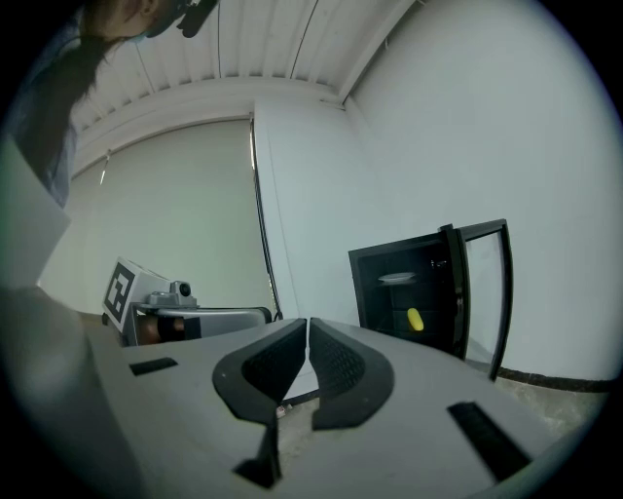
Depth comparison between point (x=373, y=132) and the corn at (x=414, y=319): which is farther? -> point (x=373, y=132)
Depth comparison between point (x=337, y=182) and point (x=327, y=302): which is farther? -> point (x=337, y=182)
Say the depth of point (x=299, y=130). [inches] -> 43.1 inches
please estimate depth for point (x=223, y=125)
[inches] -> 41.2 inches
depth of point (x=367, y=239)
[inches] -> 44.0 inches
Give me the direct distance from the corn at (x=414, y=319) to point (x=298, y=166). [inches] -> 46.8 inches
